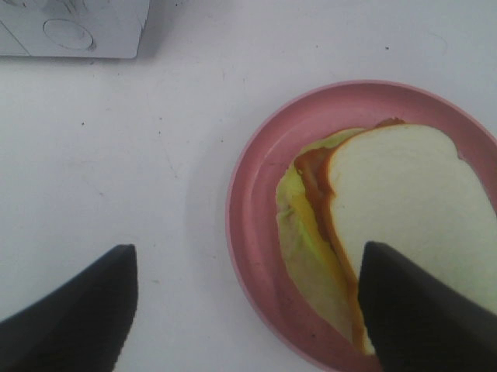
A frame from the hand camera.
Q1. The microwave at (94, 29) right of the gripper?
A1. no

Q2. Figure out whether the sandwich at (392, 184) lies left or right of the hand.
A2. Going by the photo, right.

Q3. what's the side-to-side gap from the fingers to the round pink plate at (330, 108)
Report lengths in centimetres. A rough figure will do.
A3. Best guess: 7 centimetres right.

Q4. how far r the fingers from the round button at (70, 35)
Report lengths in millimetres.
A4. About 269 millimetres from the round button at (70, 35).

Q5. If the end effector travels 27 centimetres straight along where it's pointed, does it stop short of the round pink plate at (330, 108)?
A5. no

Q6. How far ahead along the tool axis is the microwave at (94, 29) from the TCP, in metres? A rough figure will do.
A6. 0.22 metres more.

